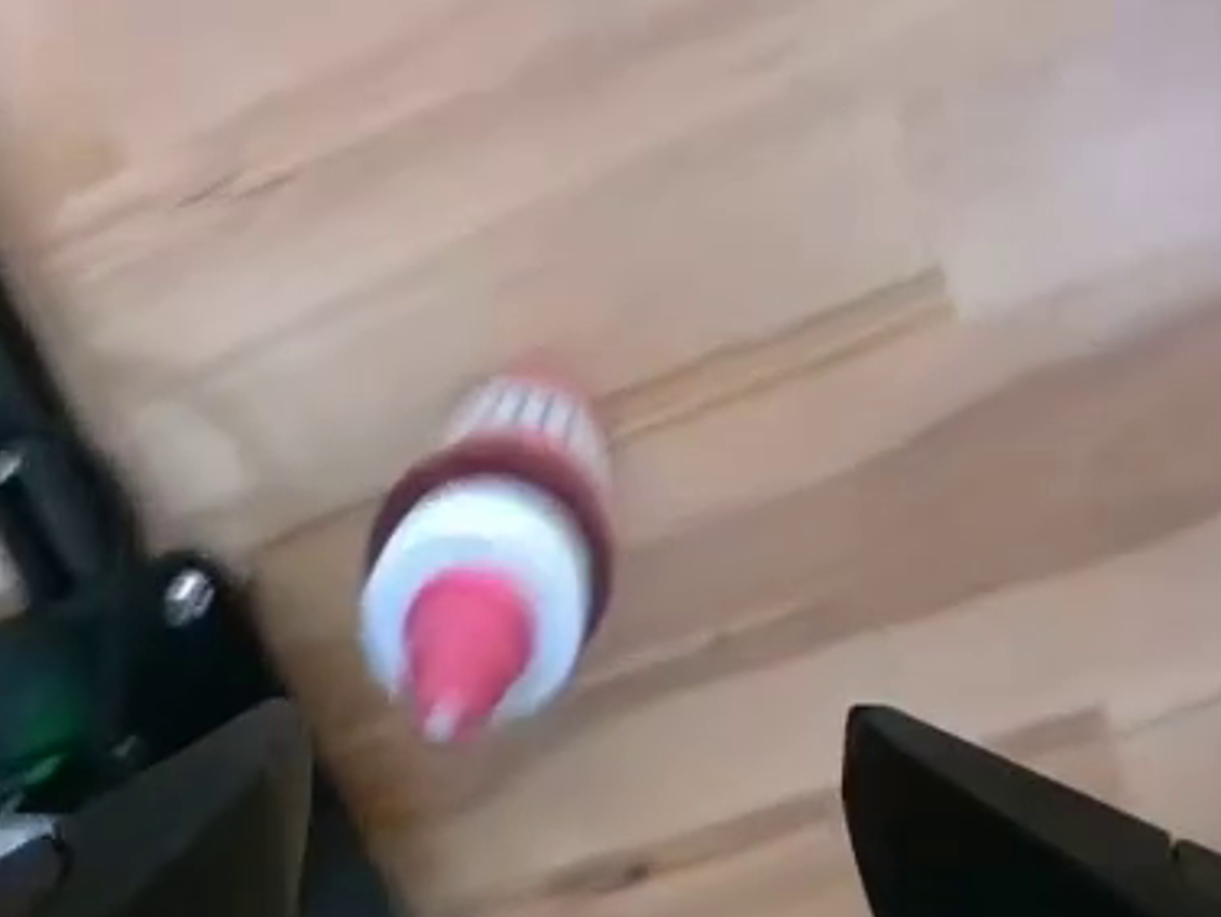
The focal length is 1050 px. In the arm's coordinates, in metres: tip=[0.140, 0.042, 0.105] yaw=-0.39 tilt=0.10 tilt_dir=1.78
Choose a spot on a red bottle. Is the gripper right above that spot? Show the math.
Red bottle: pixel (490, 591)
Where the gripper would land: (581, 518)
Gap right in the picture ~ -0.012 m
Gap up in the picture ~ 0.013 m (measured parallel to the ground, though from here the point appears below the landing spot)
Picture right, in the arm's axes = (cos(yaw), sin(yaw)) = (cos(-0.39), sin(-0.39)) = (0.925, -0.380)
Picture up, in the arm's axes = (-sin(yaw), cos(yaw)) = (0.380, 0.925)
Move = gap right * picture right + gap up * picture up = -0.012 * (0.925, -0.380) + 0.013 * (0.380, 0.925) = (-0.006, 0.017) m
Target = tip + move = (0.140, 0.042) + (-0.006, 0.017) = (0.134, 0.059) m
Distance to move = sqrt((-0.006)**2 + 0.017**2) = 0.018 m
Lined up (within 0.02 m)? 0.018 < 0.02, so yes
